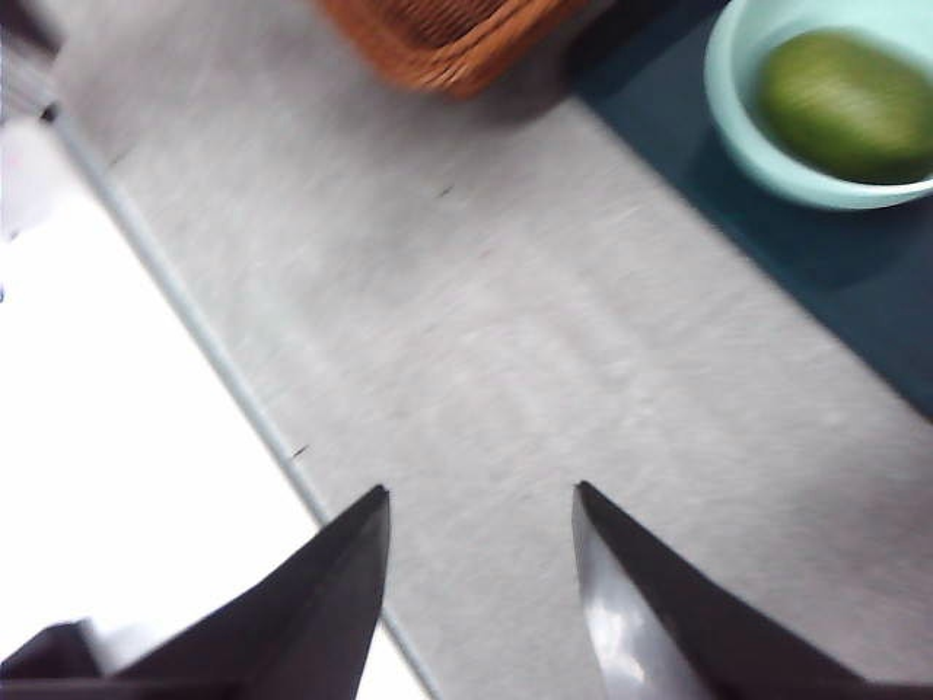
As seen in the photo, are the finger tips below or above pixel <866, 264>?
In the photo, the finger tips are below pixel <866, 264>.

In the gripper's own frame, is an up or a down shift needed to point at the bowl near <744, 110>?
You'd move up.

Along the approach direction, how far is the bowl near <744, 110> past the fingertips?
22.4 cm forward.

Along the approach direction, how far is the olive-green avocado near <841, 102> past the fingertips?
19.1 cm forward.

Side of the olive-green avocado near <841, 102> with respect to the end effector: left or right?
right

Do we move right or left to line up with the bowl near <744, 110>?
Right, as far as I can tell.

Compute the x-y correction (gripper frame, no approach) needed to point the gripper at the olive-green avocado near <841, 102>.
Move 15.2 cm right and 6.8 cm up.

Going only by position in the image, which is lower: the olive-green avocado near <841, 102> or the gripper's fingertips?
In the image, the gripper's fingertips appear lower than the olive-green avocado near <841, 102>.

